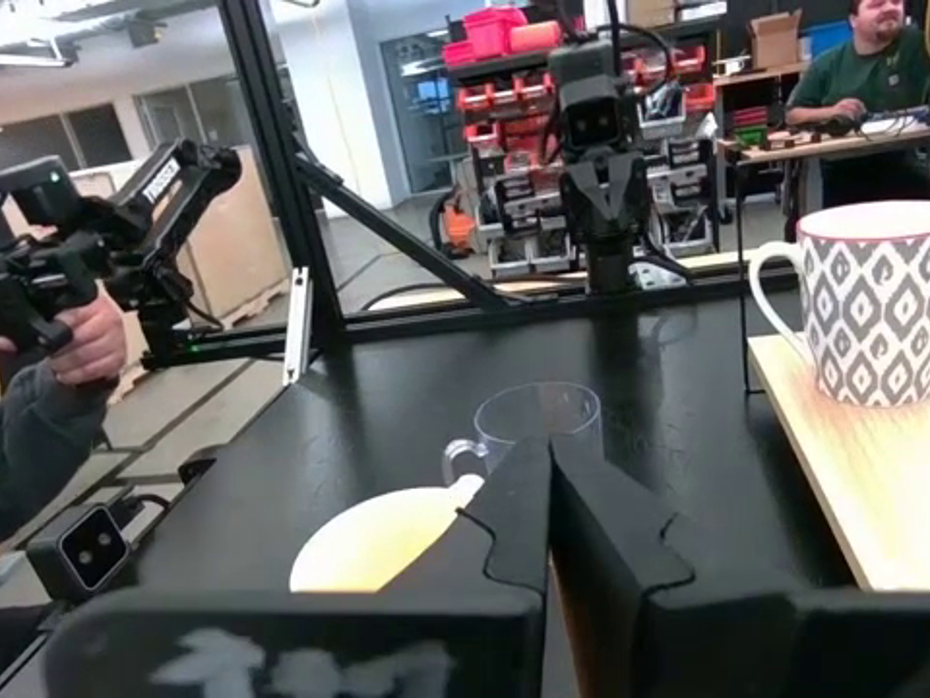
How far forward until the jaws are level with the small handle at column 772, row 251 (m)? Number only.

0.254

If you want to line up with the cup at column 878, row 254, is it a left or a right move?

right

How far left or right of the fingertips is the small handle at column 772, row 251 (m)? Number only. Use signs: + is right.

0.145

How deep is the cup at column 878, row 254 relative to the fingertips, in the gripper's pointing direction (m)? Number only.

0.198

